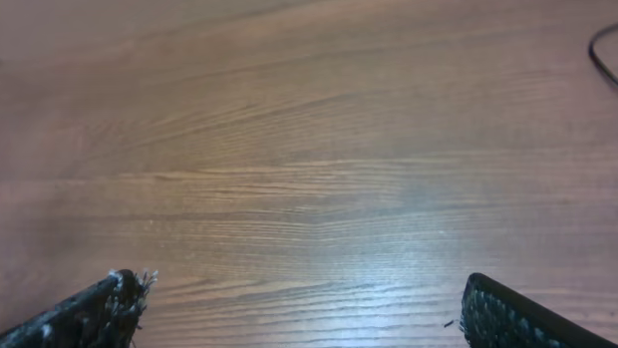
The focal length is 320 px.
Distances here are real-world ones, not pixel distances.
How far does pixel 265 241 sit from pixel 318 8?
46.8cm

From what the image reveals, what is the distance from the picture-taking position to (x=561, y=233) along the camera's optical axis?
0.34 m

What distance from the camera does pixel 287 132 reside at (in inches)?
19.60

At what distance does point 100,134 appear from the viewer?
614 millimetres

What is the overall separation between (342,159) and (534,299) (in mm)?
264

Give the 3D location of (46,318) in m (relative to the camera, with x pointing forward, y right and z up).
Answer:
(0.064, -0.053, -0.029)

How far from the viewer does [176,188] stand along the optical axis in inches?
19.69

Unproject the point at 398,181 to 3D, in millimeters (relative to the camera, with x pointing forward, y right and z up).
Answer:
(413, 114, -10)

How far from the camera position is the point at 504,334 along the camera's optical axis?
78 millimetres

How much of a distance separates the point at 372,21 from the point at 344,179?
317 millimetres

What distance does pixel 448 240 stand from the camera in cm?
36.5

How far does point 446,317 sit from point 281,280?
0.606 feet

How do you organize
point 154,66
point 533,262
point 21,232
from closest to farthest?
point 533,262 < point 21,232 < point 154,66

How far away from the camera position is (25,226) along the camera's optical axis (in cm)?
54.6

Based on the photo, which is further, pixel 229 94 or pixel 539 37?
pixel 229 94

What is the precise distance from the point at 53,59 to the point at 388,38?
82.7cm

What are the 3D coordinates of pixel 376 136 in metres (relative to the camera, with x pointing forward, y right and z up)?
(0.454, 0.095, 0.053)

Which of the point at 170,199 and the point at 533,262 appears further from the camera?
the point at 170,199

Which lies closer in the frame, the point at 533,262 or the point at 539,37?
the point at 533,262

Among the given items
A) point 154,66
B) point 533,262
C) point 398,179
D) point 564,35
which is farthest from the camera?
point 154,66

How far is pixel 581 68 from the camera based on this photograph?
1.389ft

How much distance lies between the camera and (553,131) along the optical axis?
393mm

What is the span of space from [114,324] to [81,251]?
20.35 inches
